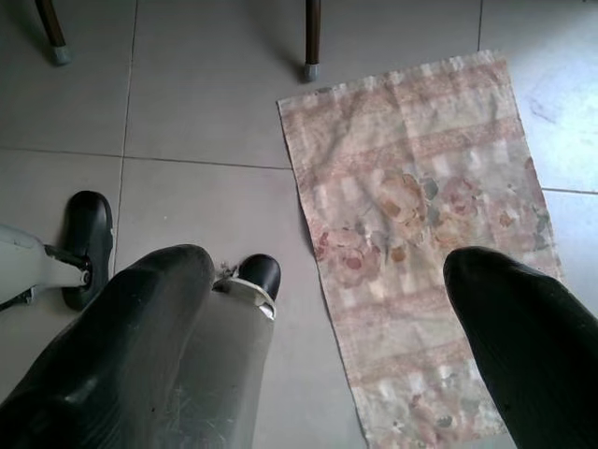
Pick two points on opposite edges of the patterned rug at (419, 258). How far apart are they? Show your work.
Physical span ≈ 39.8 cm
Endpoints: (322, 283), (550, 225)
Span in pixels = √((550 - 322)² + (283 - 225)²) = 235 px
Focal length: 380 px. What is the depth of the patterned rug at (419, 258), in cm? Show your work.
Distance from the camera = focal length · physical span / span in pixels = 380 · 39.8 / 235 = 64.4 cm
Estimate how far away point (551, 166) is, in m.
0.637
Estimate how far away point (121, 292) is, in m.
0.068
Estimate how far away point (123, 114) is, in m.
0.633
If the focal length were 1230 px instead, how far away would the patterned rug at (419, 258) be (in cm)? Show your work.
Distance from the camera = focal length · physical span / span in pixels = 1230 · 39.8 / 235 = 208.3 cm
